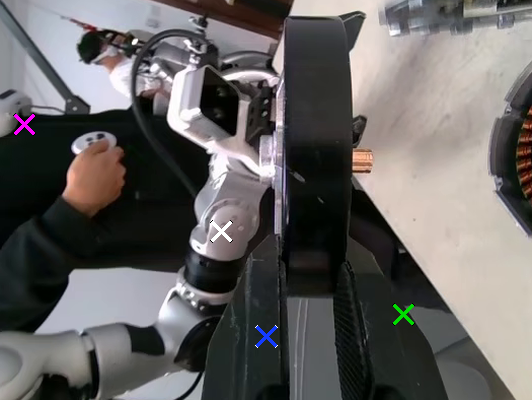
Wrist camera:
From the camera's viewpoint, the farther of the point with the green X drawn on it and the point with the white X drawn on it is the point with the white X drawn on it.
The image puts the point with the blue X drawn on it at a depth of 0.066 metres.
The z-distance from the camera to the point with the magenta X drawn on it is 0.685 metres.
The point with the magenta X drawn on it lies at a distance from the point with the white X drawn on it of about 0.551 metres.
